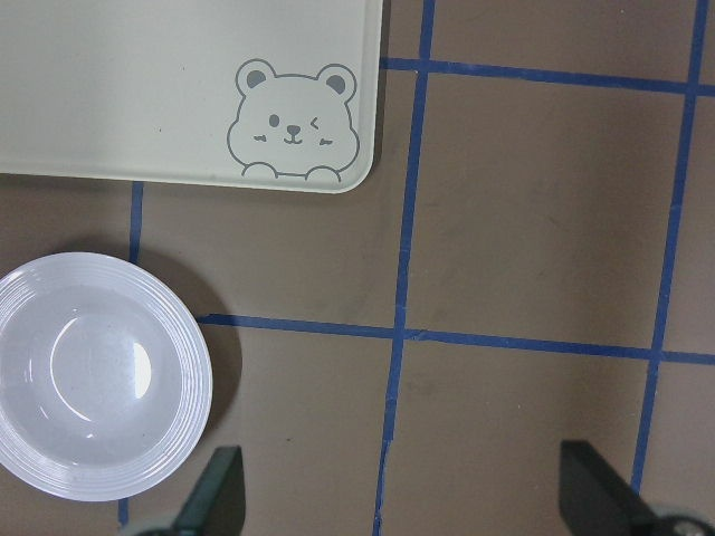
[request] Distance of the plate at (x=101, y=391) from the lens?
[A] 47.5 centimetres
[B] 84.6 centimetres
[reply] A
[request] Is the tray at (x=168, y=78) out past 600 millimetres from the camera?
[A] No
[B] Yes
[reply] A
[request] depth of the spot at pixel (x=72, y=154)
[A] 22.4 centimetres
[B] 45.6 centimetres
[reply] B
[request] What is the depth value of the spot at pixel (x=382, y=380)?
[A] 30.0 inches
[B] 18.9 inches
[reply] B
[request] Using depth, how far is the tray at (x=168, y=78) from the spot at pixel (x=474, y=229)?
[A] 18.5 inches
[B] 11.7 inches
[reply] B
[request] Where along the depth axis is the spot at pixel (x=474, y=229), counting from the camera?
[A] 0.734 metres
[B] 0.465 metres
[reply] B
